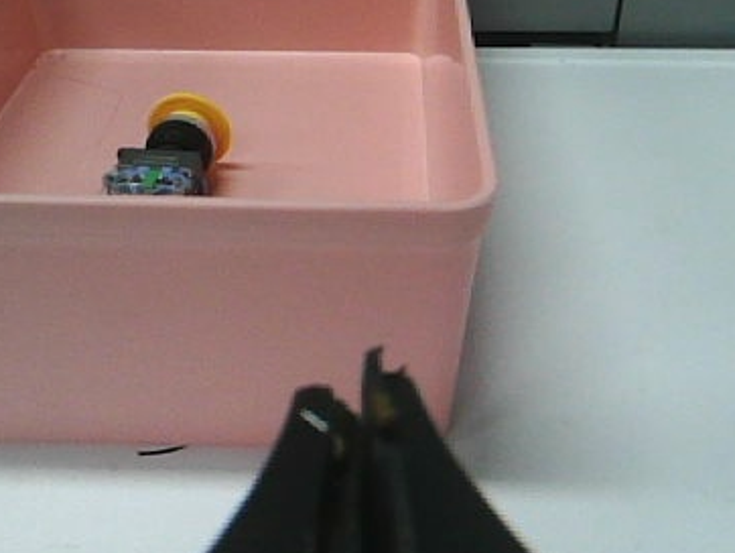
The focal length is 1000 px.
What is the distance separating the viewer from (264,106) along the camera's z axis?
519mm

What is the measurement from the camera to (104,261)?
27.9cm

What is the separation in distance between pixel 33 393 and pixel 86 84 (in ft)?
0.873

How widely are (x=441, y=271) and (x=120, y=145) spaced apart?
0.257 meters

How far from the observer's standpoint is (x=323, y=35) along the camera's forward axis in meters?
0.563

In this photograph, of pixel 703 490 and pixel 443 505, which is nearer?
pixel 443 505

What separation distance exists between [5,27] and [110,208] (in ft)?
0.972

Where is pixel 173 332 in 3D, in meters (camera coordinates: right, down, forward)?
(-0.057, 0.016, 0.297)

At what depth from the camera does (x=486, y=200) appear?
0.874 ft

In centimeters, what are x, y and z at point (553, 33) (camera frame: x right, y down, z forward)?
(11.1, -14.5, 59.2)

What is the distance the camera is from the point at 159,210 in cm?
26.7

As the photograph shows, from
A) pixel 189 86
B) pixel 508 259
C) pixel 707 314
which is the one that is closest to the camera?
pixel 707 314

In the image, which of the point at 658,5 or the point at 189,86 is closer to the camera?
the point at 189,86

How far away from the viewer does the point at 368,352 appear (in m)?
0.300

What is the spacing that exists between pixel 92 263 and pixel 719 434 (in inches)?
8.37

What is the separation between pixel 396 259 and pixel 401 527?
0.194 meters

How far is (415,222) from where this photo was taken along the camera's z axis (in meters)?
0.268

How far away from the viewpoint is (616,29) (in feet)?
1.932

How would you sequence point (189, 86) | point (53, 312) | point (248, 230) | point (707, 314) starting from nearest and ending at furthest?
point (248, 230) < point (53, 312) < point (707, 314) < point (189, 86)

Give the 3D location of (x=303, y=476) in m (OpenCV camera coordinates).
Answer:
(-0.006, 0.018, 0.092)

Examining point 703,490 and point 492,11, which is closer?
point 703,490

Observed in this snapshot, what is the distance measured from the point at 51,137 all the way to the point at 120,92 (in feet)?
0.181

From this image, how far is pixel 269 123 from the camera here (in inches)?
19.92
